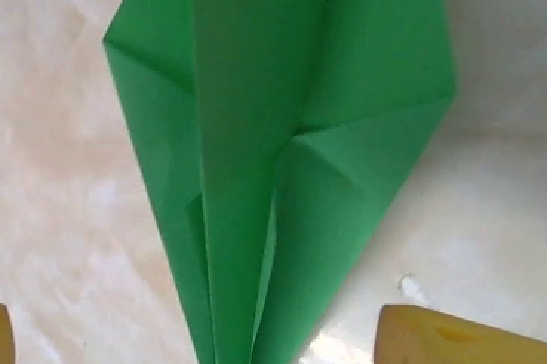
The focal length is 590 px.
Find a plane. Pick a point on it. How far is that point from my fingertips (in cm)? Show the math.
Where the fingertips would meet: at (195, 334), depth: about 9.3 cm
Plane: at (280, 49), depth: about 15.0 cm
Ahead = object depth - fingertip depth = 15.0 - 9.3 = 5.7 cm
Right of the fingertips: about 2.2 cm
Down from the fingertips: about -5.2 cm
Straight-line distance = sqrt(ahead^2 + right^2 + down^2) = sqrt(5.7^2 + 2.2^2 + (-5.2)^2) = 8.0 cm
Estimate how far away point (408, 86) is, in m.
0.143
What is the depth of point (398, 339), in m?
0.085
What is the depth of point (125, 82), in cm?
15.6
